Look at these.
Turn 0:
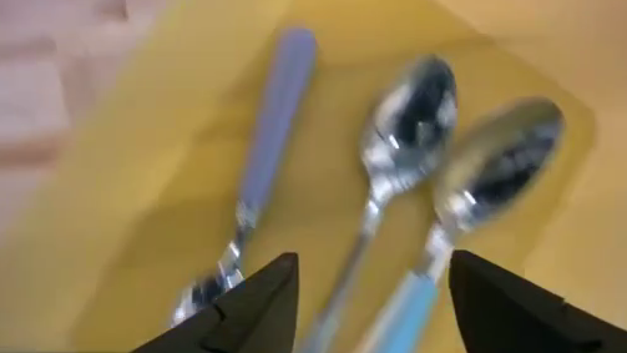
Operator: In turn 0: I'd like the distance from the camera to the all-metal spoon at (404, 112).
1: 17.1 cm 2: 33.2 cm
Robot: 1
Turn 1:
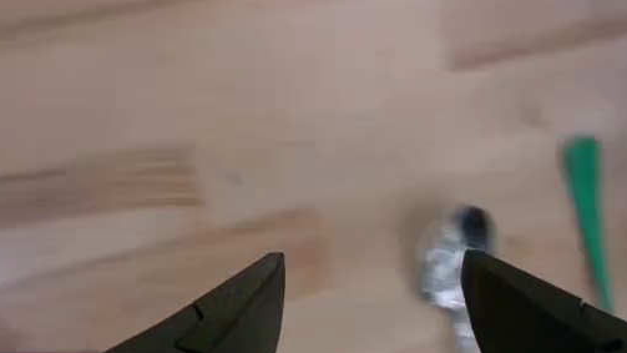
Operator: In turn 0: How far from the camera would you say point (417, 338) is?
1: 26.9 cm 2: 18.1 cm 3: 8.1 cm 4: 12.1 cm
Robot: 2
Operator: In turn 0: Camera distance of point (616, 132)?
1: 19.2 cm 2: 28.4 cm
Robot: 1
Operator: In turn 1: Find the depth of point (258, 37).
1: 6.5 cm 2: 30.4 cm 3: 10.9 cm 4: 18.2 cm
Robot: 4
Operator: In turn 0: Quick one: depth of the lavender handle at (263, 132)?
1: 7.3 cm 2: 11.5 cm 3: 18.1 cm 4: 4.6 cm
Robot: 3
